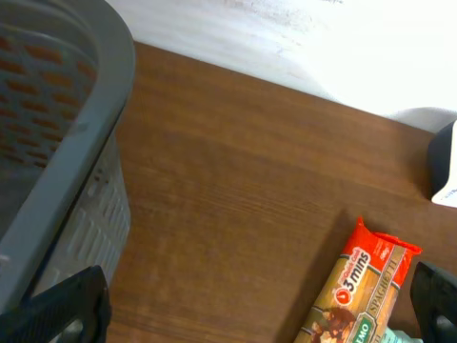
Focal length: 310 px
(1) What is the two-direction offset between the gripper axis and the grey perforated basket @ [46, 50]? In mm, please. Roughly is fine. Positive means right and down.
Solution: [-155, -54]
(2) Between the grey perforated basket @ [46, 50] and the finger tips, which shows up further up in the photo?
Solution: the grey perforated basket @ [46, 50]
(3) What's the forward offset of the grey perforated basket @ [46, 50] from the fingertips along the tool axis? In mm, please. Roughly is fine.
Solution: 164
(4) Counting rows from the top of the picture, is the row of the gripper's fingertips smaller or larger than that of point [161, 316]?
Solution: smaller
